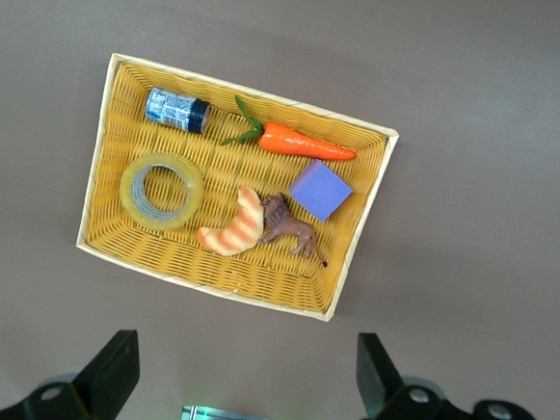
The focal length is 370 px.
Query: depth of pixel (146, 161)
Give it in centimetres. Reply in plain English.
Result: Approximately 52 centimetres.
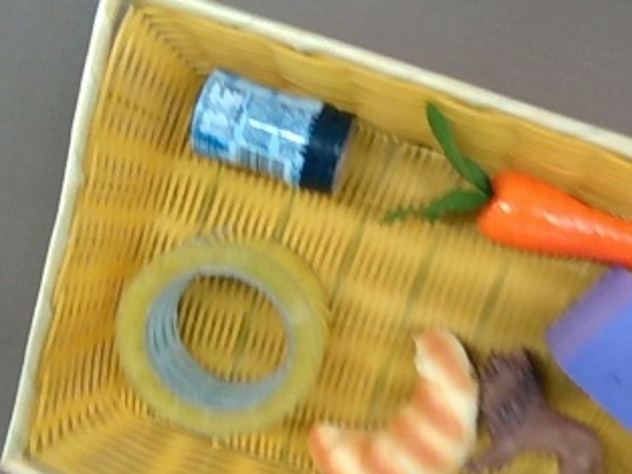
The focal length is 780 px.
Query: depth of pixel (190, 444)
Give it in centimetres. Reply in plain English.
Result: Approximately 50 centimetres.
